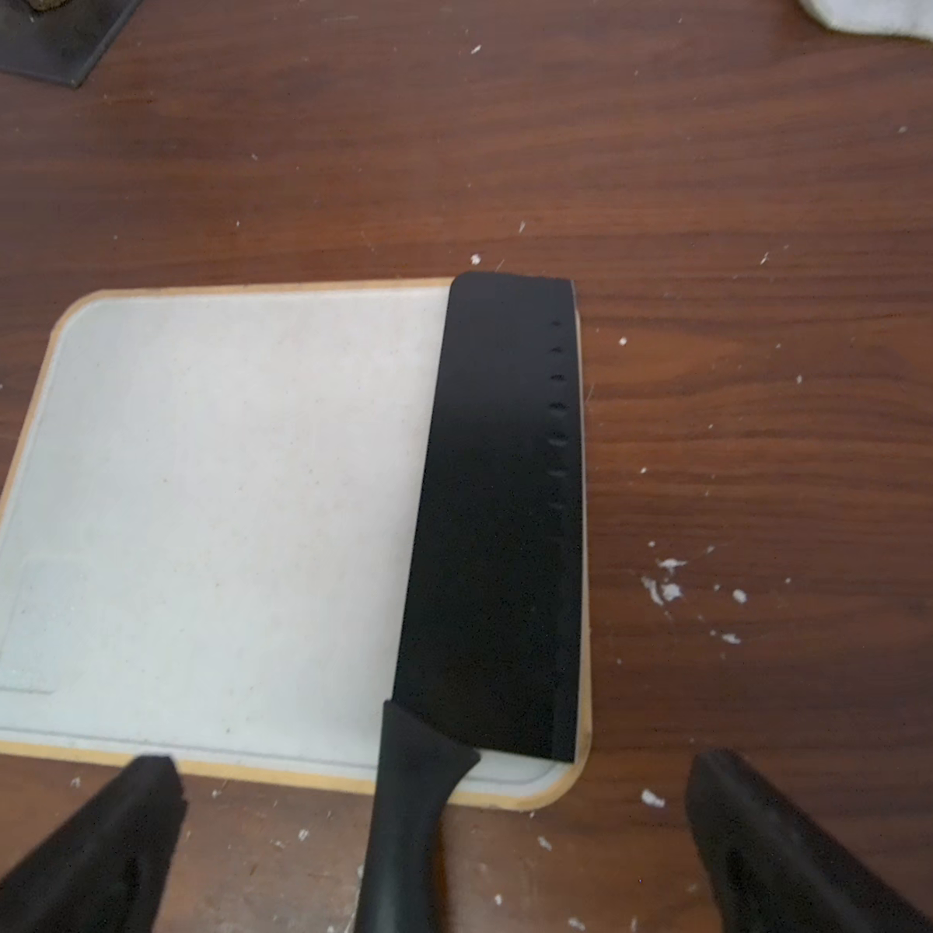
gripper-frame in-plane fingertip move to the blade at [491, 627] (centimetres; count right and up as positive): [+3.0, -5.2]
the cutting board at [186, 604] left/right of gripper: left
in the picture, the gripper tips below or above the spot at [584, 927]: above
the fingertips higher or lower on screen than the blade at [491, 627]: lower
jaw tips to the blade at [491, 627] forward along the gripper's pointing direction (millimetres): 91
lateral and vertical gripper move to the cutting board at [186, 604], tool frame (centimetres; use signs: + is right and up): [-9.7, -6.0]
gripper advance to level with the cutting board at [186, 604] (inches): 4.4
